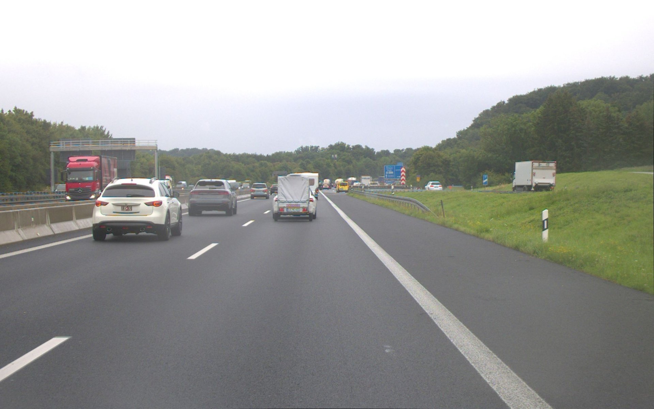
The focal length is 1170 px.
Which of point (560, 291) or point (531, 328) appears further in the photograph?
point (560, 291)

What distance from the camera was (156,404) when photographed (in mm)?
8153

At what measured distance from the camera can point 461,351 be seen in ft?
35.3

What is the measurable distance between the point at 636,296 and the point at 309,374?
800 cm

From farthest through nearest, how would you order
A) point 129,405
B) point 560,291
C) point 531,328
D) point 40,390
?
point 560,291 → point 531,328 → point 40,390 → point 129,405

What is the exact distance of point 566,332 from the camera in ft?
39.9

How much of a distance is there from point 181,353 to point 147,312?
3343mm

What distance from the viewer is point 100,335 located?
38.3 feet

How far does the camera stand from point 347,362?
10027mm

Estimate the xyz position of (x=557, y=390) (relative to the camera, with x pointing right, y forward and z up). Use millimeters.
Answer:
(1695, 8489, -1375)

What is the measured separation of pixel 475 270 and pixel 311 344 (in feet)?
31.4

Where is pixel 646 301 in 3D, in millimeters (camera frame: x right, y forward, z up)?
(4255, 15433, -1326)

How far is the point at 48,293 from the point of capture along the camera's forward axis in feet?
52.3

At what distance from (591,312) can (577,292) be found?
8.87ft

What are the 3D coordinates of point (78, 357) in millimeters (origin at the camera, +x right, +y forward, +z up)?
(-2133, 10117, -1351)

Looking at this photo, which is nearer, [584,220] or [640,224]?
[640,224]

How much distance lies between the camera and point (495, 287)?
17274mm

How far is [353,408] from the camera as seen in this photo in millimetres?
7959

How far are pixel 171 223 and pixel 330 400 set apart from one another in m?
21.6

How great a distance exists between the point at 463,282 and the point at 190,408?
34.0 feet

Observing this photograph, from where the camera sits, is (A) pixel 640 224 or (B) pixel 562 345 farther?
(A) pixel 640 224

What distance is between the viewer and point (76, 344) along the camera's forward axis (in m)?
10.9

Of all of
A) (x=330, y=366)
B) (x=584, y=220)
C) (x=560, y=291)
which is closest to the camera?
(x=330, y=366)
